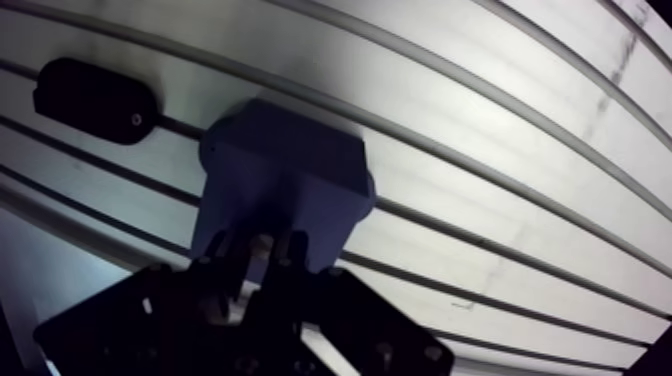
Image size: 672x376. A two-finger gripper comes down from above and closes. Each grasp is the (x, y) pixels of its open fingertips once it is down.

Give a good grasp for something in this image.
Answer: [[80, 145], [93, 40]]

